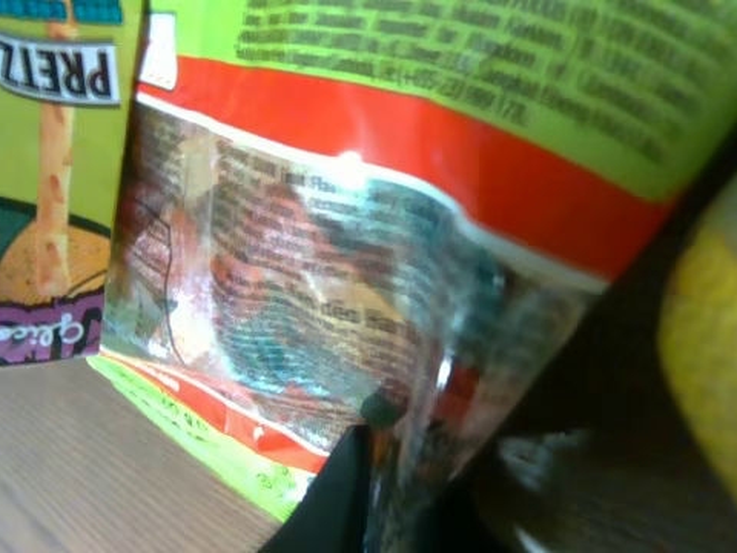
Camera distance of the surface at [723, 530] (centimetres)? 6.9 cm
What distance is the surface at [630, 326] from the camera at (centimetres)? 7.4 cm
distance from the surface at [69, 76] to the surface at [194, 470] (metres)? 0.116 m
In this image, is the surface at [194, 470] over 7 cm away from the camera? yes
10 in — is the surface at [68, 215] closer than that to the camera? yes
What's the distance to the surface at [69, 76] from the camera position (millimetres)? 111 mm
